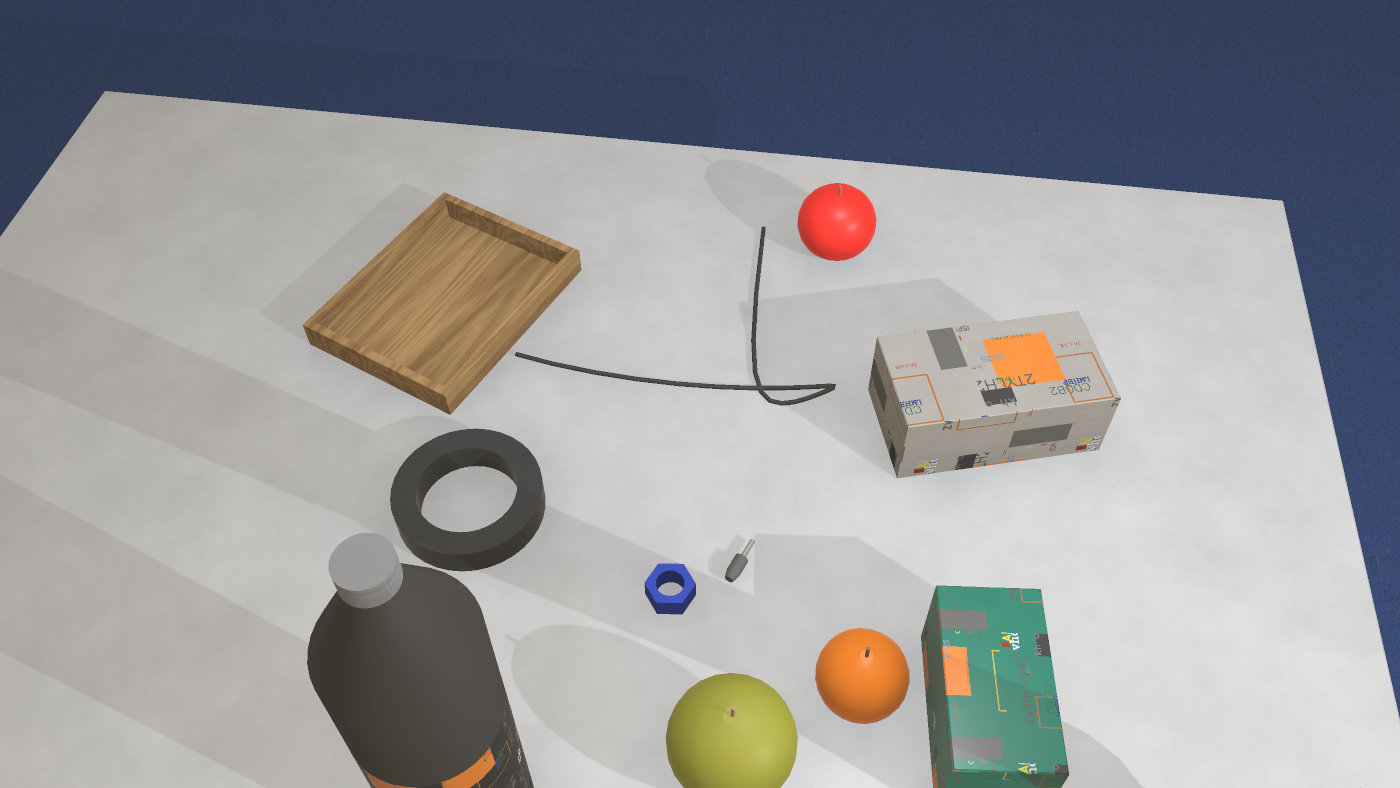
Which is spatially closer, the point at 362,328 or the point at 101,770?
the point at 101,770

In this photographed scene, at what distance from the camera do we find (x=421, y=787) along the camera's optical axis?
0.638 metres

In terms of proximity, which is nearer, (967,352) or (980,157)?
(967,352)

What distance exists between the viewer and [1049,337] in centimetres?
94.8

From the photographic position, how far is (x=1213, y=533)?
91.4cm

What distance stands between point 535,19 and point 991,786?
1942 mm

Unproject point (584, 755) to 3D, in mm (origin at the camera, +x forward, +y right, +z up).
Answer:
(808, -77, -241)

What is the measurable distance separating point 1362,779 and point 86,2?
8.232ft

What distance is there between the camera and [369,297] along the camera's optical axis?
1.064 meters

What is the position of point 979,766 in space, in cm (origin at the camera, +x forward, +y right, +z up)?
(72.7, 16.7, -22.3)

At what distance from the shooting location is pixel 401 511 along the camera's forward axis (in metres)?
0.900

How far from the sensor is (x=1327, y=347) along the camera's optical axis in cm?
182.6

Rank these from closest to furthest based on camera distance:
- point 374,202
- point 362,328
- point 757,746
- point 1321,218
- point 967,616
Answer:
point 757,746, point 967,616, point 362,328, point 374,202, point 1321,218

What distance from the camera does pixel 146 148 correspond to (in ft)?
3.915

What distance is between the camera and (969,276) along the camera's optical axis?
1.082 m

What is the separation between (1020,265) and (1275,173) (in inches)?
48.34

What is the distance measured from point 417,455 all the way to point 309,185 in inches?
14.56

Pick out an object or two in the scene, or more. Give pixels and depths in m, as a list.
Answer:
- box (991, 690): 0.757 m
- nut (666, 576): 0.882 m
